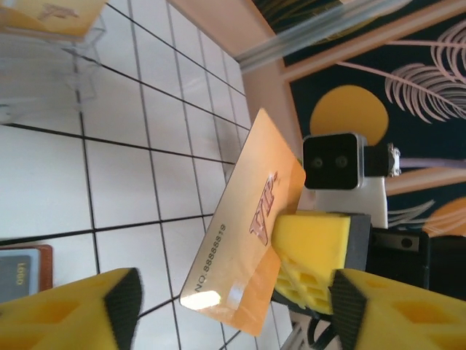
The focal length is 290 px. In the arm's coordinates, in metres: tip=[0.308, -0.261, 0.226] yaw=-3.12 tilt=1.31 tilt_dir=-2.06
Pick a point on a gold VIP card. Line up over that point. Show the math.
Gold VIP card: pixel (231, 277)
Spot straight below the gripper: (204, 285)
Gap right in the picture ≈ 0.014 m
Gap up in the picture ≈ 0.006 m
Picture right, in the arm's axes = (cos(yaw), sin(yaw)) = (cos(-3.12), sin(-3.12)) = (-1.000, -0.022)
Picture up, in the arm's axes = (-sin(yaw), cos(yaw)) = (0.022, -1.000)
Move = gap right × picture right + gap up × picture up = 0.014 × (-1.000, -0.022) + 0.006 × (0.022, -1.000) = (-0.014, -0.006) m
Goal = tip + move = (0.308, -0.261) + (-0.014, -0.006) = (0.294, -0.267) m
Distance to move = √((-0.014)² + (-0.006)²) = 0.015 m
Already lined up (within 0.02 m)? 0.015 < 0.02, so yes
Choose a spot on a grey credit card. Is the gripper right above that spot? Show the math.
Grey credit card: pixel (20, 266)
Spot straight below the gripper: (204, 285)
Gap right in the picture ≈ 0.025 m, after correcting for the viewing angle (in raw pixels, the point is left of the landing spot)
Gap up in the picture ≈ 0.033 m
Picture right, in the arm's axes = (cos(yaw), sin(yaw)) = (cos(-3.12), sin(-3.12)) = (-1.000, -0.022)
Picture up, in the arm's axes = (-sin(yaw), cos(yaw)) = (0.022, -1.000)
Move = gap right × picture right + gap up × picture up = 0.025 × (-1.000, -0.022) + 0.033 × (0.022, -1.000) = (-0.024, -0.034) m
Goal = tip + move = (0.308, -0.261) + (-0.024, -0.034) = (0.284, -0.295) m
Distance to move = √((-0.024)² + (-0.034)²) = 0.042 m
Lined up (within 0.02 m)? 0.042 ≥ 0.02, so no
